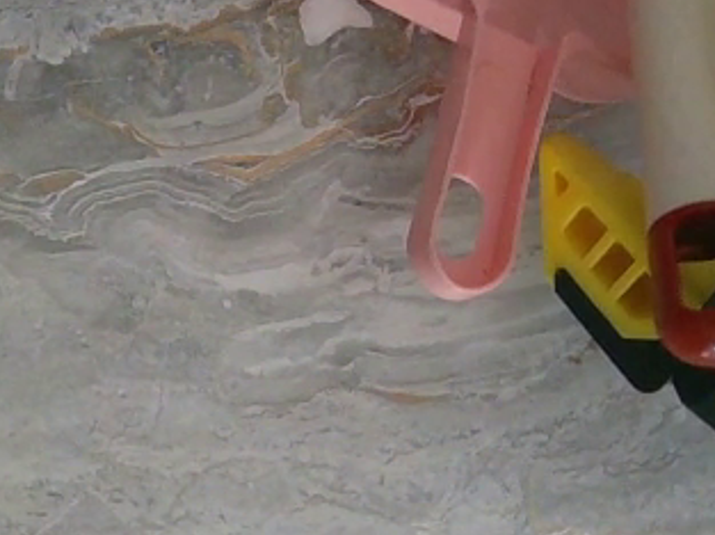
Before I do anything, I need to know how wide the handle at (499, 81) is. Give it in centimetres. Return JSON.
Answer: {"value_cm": 2.5}
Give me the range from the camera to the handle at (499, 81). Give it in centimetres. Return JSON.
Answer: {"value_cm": 23.7}
